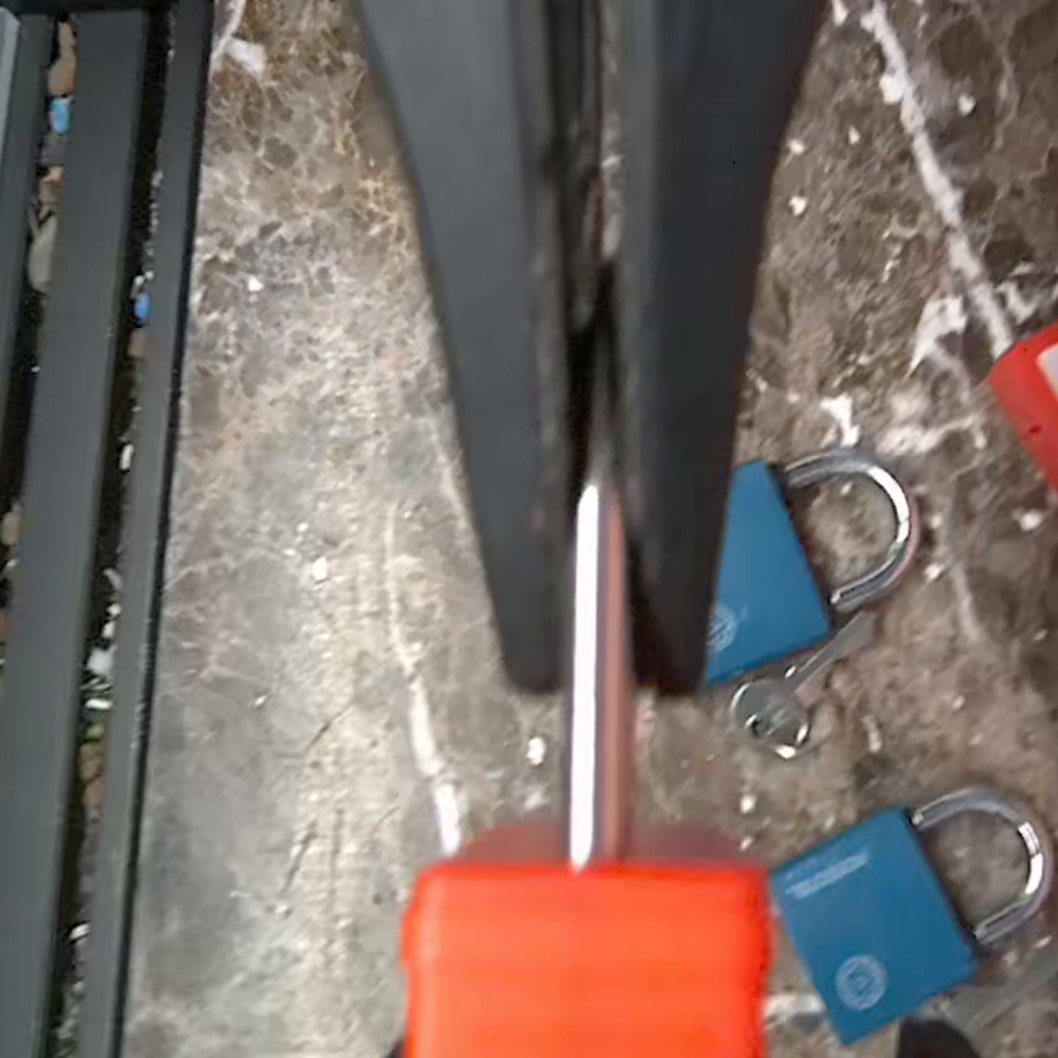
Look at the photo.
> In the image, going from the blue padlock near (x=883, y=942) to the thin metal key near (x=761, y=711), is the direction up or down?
up
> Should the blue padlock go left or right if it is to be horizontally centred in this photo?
left
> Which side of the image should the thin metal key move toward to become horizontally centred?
left
